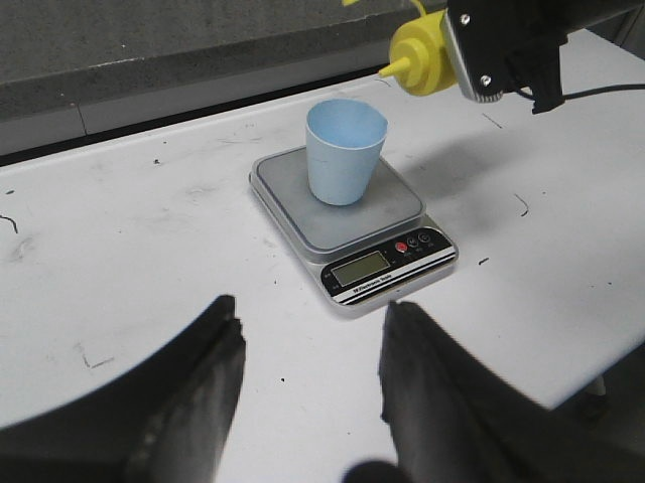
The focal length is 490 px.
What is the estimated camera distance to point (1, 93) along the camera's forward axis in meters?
0.485

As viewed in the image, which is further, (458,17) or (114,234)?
(114,234)

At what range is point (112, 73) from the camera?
529 millimetres

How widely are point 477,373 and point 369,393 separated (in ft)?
1.080

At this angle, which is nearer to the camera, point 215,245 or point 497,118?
point 215,245

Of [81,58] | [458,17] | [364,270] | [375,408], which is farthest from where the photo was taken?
[81,58]

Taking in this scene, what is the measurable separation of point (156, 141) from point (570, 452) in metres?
0.586

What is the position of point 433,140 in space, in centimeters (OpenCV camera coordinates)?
(14.4, -10.3, 64.4)

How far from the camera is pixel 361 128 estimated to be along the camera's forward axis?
0.473 metres

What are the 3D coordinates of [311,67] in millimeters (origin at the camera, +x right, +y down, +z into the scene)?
(-16, -209, 682)

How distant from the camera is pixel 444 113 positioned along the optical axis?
2.270 ft

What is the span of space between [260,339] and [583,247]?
357 millimetres

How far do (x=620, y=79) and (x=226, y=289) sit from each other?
2.384 feet

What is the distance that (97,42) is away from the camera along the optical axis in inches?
21.67

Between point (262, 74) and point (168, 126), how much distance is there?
13.7 centimetres

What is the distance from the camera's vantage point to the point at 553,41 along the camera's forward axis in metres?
0.370

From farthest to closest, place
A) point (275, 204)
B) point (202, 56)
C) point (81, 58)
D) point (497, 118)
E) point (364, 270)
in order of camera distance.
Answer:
point (497, 118) > point (202, 56) > point (81, 58) > point (275, 204) > point (364, 270)

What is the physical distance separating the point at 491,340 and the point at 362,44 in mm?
442

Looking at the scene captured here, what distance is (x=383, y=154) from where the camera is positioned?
0.614 meters

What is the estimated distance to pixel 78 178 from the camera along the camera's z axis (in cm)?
53.6

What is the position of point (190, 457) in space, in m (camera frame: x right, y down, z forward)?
(-0.021, 0.039, 0.081)

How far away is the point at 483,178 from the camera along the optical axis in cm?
59.9

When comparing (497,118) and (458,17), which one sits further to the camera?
(497,118)
